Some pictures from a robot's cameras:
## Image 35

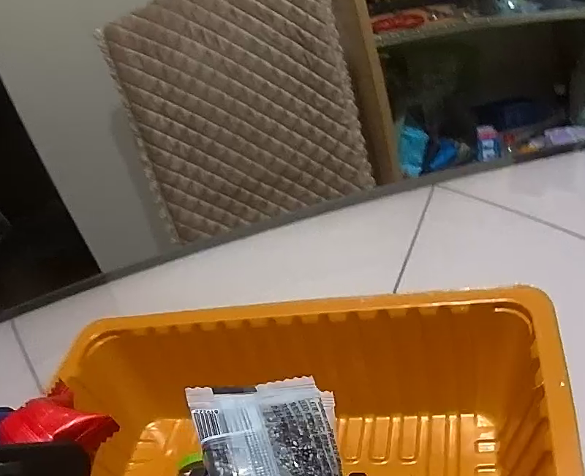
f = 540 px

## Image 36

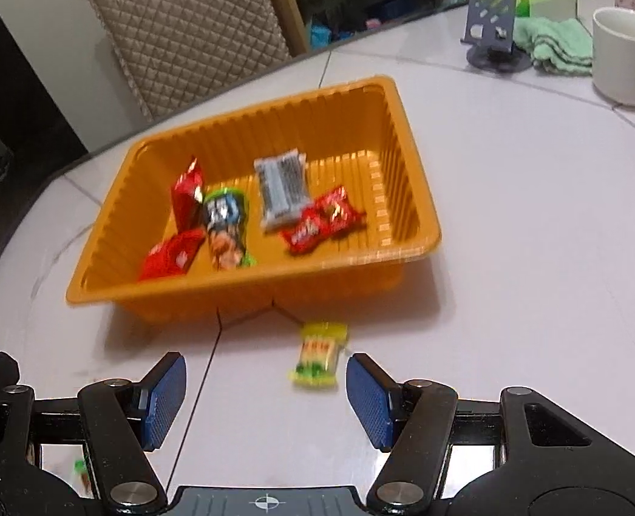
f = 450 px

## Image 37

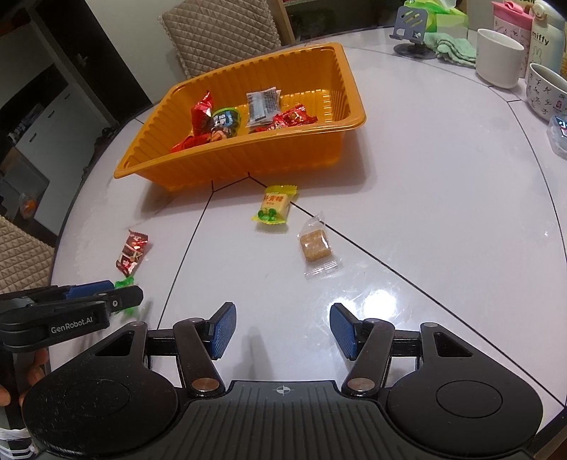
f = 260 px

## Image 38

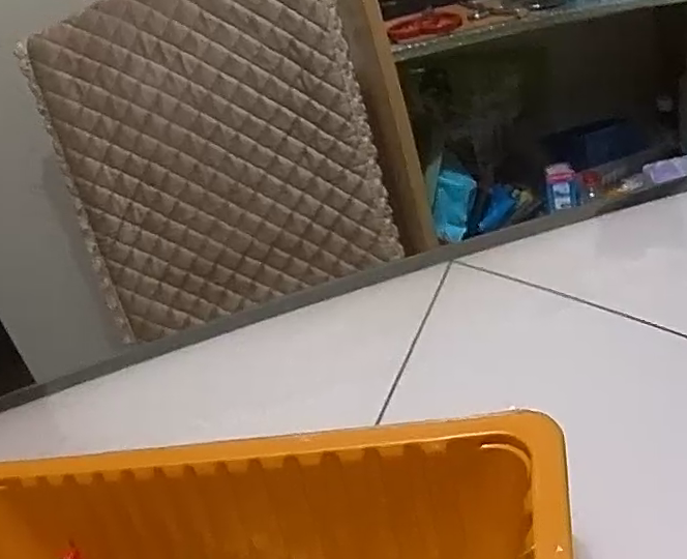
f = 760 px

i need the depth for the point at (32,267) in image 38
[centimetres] about 135.8 centimetres
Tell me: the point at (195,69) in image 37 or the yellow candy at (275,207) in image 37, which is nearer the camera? the yellow candy at (275,207) in image 37
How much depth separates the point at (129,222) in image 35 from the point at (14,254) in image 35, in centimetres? about 117.1 centimetres
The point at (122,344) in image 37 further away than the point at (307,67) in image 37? no
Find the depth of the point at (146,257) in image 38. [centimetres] about 109.4 centimetres
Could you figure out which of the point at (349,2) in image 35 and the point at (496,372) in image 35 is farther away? the point at (349,2) in image 35
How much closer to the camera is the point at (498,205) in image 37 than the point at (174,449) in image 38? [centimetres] 11.9 centimetres
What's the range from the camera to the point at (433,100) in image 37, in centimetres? about 27.7 centimetres
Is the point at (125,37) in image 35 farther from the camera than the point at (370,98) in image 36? yes
